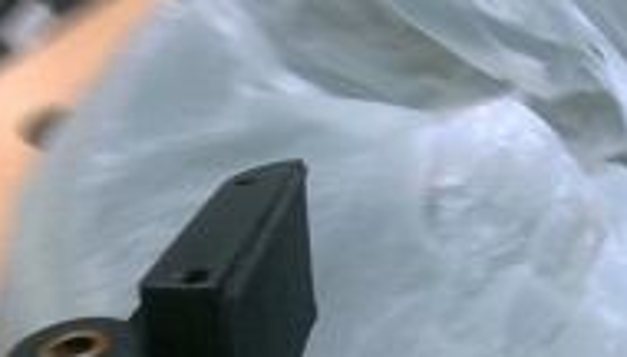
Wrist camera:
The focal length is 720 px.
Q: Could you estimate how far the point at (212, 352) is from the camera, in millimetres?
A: ~79 mm.
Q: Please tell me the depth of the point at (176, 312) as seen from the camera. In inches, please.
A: ~3.1 in.
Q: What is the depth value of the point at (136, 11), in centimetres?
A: ~63.3 cm.
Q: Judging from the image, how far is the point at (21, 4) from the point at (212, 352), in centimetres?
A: ~200.9 cm.
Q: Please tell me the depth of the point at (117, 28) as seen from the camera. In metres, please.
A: ~0.615 m.
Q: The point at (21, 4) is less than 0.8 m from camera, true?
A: Nope.
